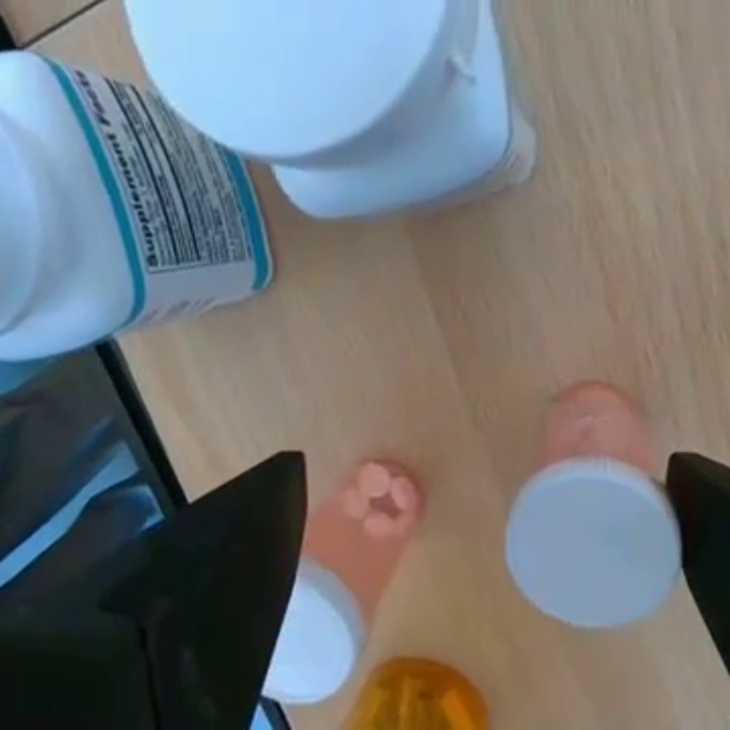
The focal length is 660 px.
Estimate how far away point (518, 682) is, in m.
0.181
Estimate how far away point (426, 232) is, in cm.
15.7
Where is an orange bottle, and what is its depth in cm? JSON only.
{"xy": [593, 536], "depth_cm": 10.0}
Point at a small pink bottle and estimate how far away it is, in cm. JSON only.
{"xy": [363, 524], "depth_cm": 16.4}
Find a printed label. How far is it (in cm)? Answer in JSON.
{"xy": [179, 185], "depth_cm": 13.3}
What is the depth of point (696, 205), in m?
0.143
